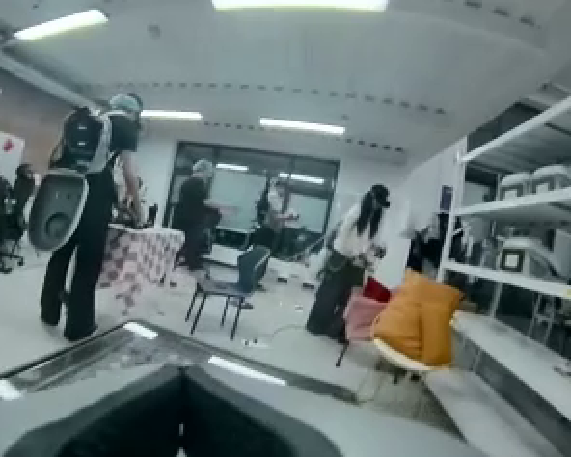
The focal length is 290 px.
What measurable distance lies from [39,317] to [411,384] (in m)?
3.115

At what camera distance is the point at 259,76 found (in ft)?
11.834

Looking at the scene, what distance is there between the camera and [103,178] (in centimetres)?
148.8

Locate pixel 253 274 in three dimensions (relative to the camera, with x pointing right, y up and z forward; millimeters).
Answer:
(-250, -380, 2381)

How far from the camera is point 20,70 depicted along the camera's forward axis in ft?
8.220

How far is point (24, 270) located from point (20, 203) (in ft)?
2.503

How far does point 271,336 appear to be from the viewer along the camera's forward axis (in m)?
2.776

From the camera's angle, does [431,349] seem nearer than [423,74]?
Yes

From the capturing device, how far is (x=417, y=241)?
18.484ft

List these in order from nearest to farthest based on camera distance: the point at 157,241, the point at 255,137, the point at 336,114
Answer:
the point at 157,241, the point at 336,114, the point at 255,137

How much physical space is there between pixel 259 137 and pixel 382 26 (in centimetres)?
338.6

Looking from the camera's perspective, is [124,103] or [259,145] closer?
[124,103]

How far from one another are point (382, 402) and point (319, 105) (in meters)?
3.797

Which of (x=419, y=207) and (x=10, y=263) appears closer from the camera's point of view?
(x=10, y=263)

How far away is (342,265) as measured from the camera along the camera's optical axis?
3002mm

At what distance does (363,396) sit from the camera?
207.4 centimetres

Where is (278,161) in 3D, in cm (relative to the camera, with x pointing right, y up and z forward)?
(-9.7, 126.6, 549.9)

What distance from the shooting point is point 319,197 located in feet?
18.376

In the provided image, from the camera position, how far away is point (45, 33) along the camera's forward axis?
1.828 metres

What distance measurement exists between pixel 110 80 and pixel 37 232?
372.3 centimetres

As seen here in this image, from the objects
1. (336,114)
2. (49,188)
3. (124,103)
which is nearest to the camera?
(49,188)

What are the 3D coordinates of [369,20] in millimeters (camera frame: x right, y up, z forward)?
(861, 1818, 2373)

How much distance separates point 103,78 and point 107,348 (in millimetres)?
4791
